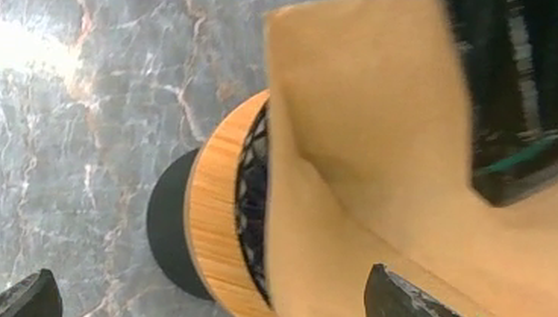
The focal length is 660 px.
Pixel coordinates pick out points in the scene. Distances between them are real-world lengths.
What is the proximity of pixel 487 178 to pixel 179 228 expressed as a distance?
0.213m

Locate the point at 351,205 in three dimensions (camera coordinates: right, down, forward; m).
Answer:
(0.023, 0.016, 0.215)

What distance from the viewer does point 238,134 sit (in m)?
0.239

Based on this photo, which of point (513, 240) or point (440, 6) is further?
point (513, 240)

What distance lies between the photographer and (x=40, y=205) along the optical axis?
13.71 inches

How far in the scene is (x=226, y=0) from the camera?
0.399 meters

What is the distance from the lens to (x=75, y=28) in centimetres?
36.6

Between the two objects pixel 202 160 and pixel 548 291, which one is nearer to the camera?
pixel 548 291

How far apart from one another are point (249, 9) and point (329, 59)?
0.775 ft

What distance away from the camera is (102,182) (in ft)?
1.185

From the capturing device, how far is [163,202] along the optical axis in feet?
1.202

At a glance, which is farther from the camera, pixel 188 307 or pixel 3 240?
pixel 188 307

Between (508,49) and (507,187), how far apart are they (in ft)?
0.122

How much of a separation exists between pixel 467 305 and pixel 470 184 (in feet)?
0.139

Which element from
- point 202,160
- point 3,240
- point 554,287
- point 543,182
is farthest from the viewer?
point 3,240

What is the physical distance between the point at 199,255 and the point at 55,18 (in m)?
0.199

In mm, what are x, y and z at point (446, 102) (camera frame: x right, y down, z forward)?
(45, -15, 186)

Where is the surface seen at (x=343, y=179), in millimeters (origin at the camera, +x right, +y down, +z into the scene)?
(20, 7, 211)

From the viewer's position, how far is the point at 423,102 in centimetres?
18.8

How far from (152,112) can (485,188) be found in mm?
235

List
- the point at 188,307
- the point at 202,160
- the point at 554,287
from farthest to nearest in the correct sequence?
the point at 188,307, the point at 202,160, the point at 554,287

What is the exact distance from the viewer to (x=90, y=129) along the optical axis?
1.189ft

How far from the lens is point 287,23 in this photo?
0.168 m
